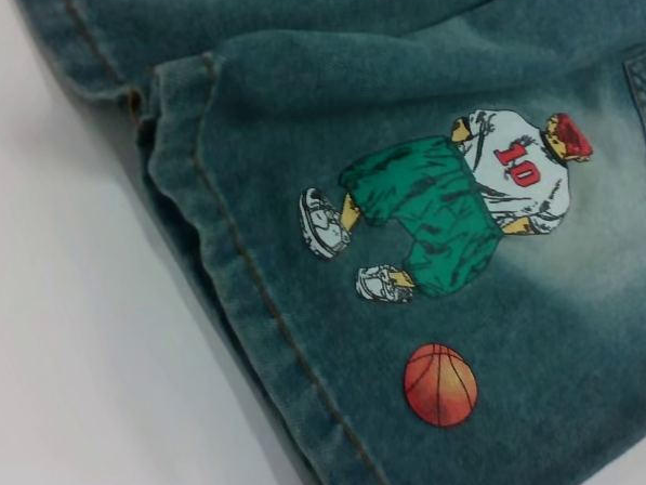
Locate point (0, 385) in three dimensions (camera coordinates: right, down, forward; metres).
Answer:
(-0.078, 0.035, 0.161)

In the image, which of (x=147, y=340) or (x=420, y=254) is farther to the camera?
(x=420, y=254)

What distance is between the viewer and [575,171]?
294 mm

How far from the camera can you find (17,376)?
163 mm

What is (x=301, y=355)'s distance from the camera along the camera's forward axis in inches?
7.73

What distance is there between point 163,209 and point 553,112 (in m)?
0.192

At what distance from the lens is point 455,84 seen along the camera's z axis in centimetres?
25.8

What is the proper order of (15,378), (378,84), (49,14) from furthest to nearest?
(378,84) → (49,14) → (15,378)

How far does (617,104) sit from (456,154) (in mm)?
122

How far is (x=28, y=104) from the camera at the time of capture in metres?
0.192

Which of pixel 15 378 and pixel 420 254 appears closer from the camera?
pixel 15 378

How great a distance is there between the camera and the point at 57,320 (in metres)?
0.172

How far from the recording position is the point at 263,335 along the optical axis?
19.3 centimetres

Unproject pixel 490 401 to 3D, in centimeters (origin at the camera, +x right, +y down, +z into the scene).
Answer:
(5.6, 5.3, 22.2)

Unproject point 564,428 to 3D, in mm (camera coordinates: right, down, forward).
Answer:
(84, 65, 232)

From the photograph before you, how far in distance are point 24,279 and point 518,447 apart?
16.1 centimetres

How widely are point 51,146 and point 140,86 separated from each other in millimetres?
31

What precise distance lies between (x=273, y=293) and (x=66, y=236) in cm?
6.1

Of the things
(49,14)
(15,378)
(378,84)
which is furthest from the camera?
(378,84)

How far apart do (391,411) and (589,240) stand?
130 mm

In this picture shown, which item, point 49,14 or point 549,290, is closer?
point 49,14

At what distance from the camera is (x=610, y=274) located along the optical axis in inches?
10.94

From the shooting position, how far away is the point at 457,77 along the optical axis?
0.842ft
